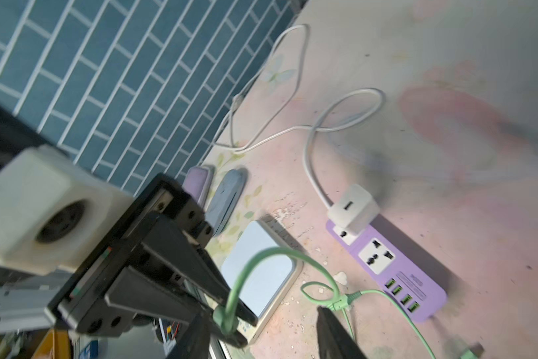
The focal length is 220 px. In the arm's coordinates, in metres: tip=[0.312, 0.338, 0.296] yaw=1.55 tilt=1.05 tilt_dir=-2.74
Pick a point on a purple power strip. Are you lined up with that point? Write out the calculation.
Purple power strip: pixel (391, 269)
Where the gripper would land if it went straight down: (378, 311)
Offset right in the picture ≈ 0.030 m
Offset up in the picture ≈ 0.046 m
Picture right, in the arm's axes = (cos(yaw), sin(yaw)) = (cos(1.55), sin(1.55)) = (0.021, 1.000)
Picture up, in the arm's axes = (-sin(yaw), cos(yaw)) = (-1.000, 0.021)
Move = offset right × picture right + offset up × picture up = 0.030 × (0.021, 1.000) + 0.046 × (-1.000, 0.021) = (-0.045, 0.031) m
Target = tip + move = (0.312, 0.338) + (-0.045, 0.031) = (0.267, 0.369) m
Length of the move = √((-0.045)² + 0.031²) = 0.055 m
Lined up (within 0.02 m)? 0.055 ≥ 0.02, so no
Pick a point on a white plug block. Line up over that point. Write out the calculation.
White plug block: pixel (352, 213)
Where the gripper would land if it went straight down: (378, 311)
Offset right in the picture ≈ 0.006 m, ignoring height (the point only appears left of the landing spot because of the viewpoint)
Offset up in the picture ≈ 0.104 m
Picture right, in the arm's axes = (cos(yaw), sin(yaw)) = (cos(1.55), sin(1.55)) = (0.021, 1.000)
Picture up, in the arm's axes = (-sin(yaw), cos(yaw)) = (-1.000, 0.021)
Move = offset right × picture right + offset up × picture up = 0.006 × (0.021, 1.000) + 0.104 × (-1.000, 0.021) = (-0.104, 0.008) m
Target = tip + move = (0.312, 0.338) + (-0.104, 0.008) = (0.208, 0.346) m
Length of the move = √((-0.104)² + 0.008²) = 0.104 m
Already lined up (within 0.02 m)? 0.104 ≥ 0.02, so no
